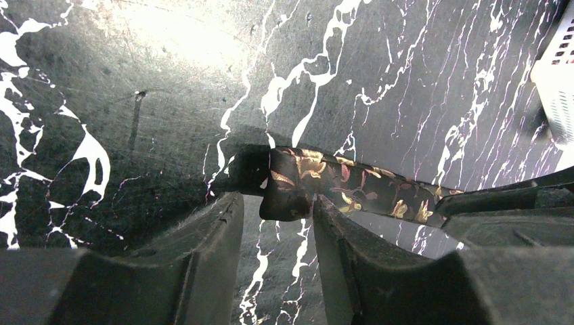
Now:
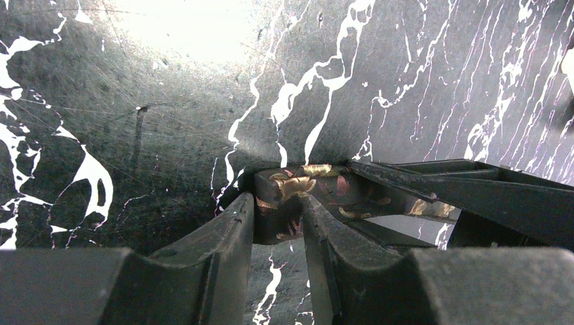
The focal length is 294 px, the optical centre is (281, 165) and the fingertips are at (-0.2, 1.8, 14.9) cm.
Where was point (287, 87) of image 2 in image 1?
[276, 80]
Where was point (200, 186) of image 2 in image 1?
[192, 170]
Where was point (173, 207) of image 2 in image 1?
[166, 189]
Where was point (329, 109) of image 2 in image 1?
[316, 103]
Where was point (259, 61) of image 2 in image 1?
[251, 55]
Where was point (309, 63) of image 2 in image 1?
[297, 59]
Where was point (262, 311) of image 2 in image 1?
[249, 297]
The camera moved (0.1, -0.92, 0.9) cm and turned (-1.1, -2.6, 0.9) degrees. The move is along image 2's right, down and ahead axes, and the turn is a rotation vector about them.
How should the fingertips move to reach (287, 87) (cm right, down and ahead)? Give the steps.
In image 1: (276, 80)
Lens distortion: small
Corrected for the turn = (276, 80) rotated by (1.1, 2.6, -0.9) degrees = (288, 74)
Shift in y = 74 − 87 = -13 px
Pixels from centre = 74 − 165 = -91 px
Depth = (focal length × move down − pixels from centre × move ahead) ÷ shift = (294 × (-0.92) − (-91) × 0.9) ÷ (-13) = (-270.48 − (-81.9)) ÷ (-13) = -188.58 ÷ (-13) = 14.5 cm
Right of the camera = (x − centre x) × depth ÷ focal length = (287 − 281) × 14.5 ÷ 294 = 0.3 cm
Down from the camera = (y − centre y) × depth ÷ focal length = (87 − 165) × 14.5 ÷ 294 = -3.8 cm
From the fingertips = (right, down, depth) − fingertips = (0.3, -3.8, 14.5) − (-0.2, 1.8, 14.9) = (0.5, -5.6, -0.4) cm
Would closing now pinch that exact spot? no
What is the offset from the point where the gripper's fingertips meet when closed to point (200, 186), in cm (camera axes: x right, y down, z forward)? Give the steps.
In image 1: (192, 170)
Lens distortion: small
Corrected for the turn = (192, 170) rotated by (1.1, 2.6, -0.9) degrees = (206, 166)
Shift in y = 166 − 186 = -20 px
Pixels from centre = 166 − 165 = 1 px
Depth = (focal length × move down − pixels from centre × move ahead) ÷ shift = (294 × (-0.92) − 1 × 0.9) ÷ (-20) = (-270.48 − 0.9) ÷ (-20) = -271.38 ÷ (-20) = 13.6 cm
Right of the camera = (x − centre x) × depth ÷ focal length = (200 − 281) × 13.6 ÷ 294 = -3.7 cm
Down from the camera = (y − centre y) × depth ÷ focal length = (186 − 165) × 13.6 ÷ 294 = 1.0 cm
From the fingertips = (right, down, depth) − fingertips = (-3.7, 1.0, 13.6) − (-0.2, 1.8, 14.9) = (-3.5, -0.8, -1.3) cm
Would closing now pinch that exact spot? maybe
